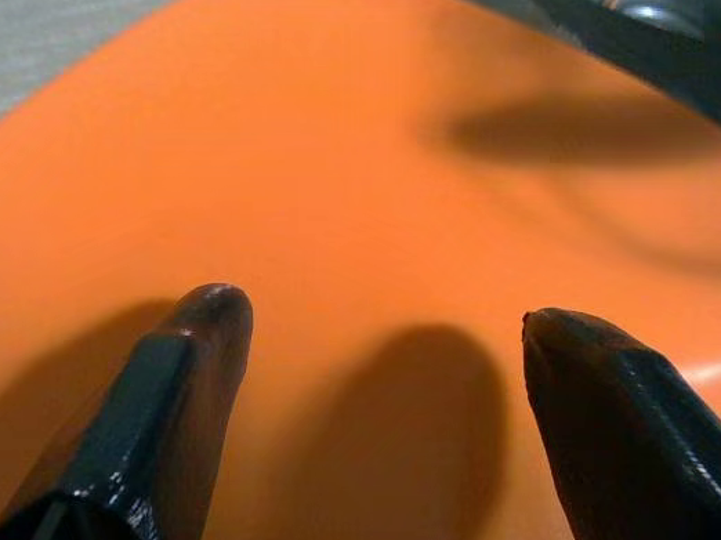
1. Need to know the nearer one: point 497,180 or point 481,351.
point 481,351
2. Estimate how far from the lens point 383,374 is. A rough figure will do.
106 mm
3. Tell me how far into the scene point 448,510 sits, measured from the camera. A rough figure will do.
94 mm
4. At what distance from the camera does point 452,311 appear? A rough figure will do.
115 mm
5. quick check: point 468,496 or point 622,210 closer to cam?
point 468,496
6. Point 448,510 from point 452,311, distance? A rough figure will do.
38 mm
